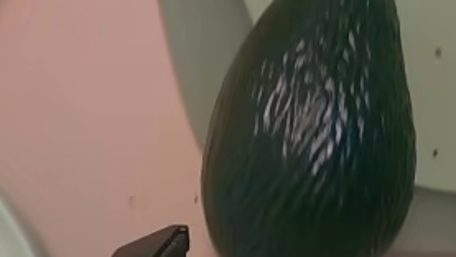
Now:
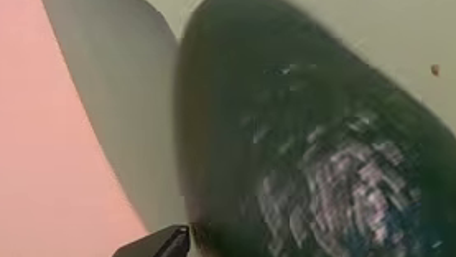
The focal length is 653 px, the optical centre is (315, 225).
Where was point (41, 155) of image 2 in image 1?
[130, 81]
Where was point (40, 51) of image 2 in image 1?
[142, 2]
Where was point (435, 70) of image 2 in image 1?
[438, 51]
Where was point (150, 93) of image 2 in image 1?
[220, 43]
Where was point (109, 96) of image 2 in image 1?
[188, 42]
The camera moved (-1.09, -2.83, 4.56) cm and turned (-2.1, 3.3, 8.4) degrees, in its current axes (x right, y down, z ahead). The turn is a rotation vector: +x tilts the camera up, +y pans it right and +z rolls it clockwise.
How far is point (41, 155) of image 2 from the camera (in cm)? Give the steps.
Match in image 1: (130, 81)
Lens distortion: small
With the camera's turn undone = (130, 81) rotated by (2.1, -3.3, -8.4) degrees = (66, 85)
Disparity in y = 85 − 155 = -70 px
Pixels from centre = 85 − 225 = -140 px
Depth = (focal length × move down − pixels from centre × move ahead) ÷ disparity = (653 × (-2.83) − (-140) × 4.56) ÷ (-70) = (-1847.99 − (-638.4)) ÷ (-70) = -1209.59 ÷ (-70) = 17.3 cm
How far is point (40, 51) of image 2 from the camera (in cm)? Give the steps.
Match in image 1: (142, 2)
Lens distortion: small
With the camera's turn undone = (142, 2) rotated by (2.1, -3.3, -8.4) degrees = (65, 2)
Disparity in y = 2 − 51 = -49 px
Pixels from centre = 2 − 225 = -223 px
Depth = (focal length × move down − pixels from centre × move ahead) ÷ disparity = (653 × (-2.83) − (-223) × 4.56) ÷ (-49) = (-1847.99 − (-1016.88)) ÷ (-49) = -831.11 ÷ (-49) = 17.0 cm
